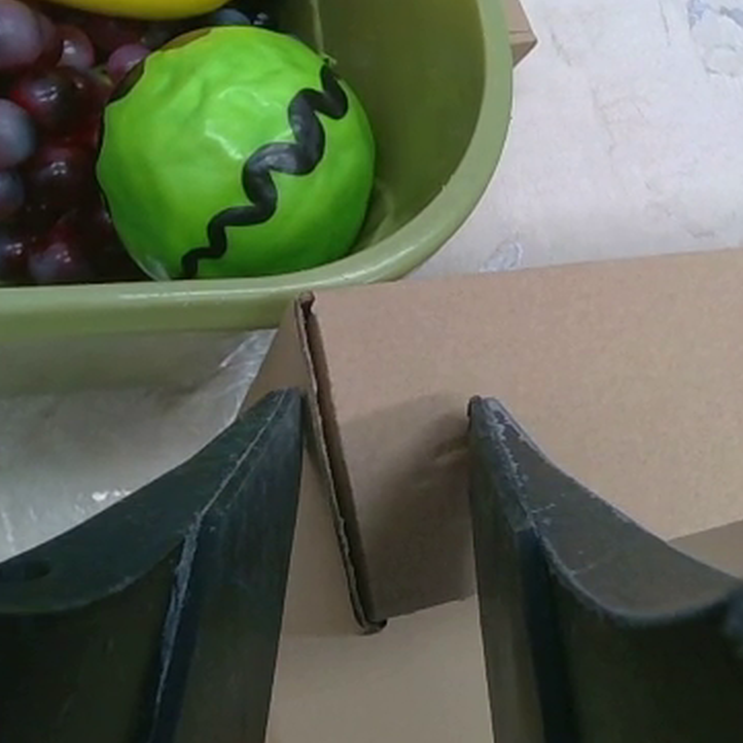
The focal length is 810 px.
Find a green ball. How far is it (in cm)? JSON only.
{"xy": [237, 153], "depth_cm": 21.1}
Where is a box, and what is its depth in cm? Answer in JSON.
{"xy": [727, 394], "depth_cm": 17.8}
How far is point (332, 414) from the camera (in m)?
0.145
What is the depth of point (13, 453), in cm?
28.4
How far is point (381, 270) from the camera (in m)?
0.176
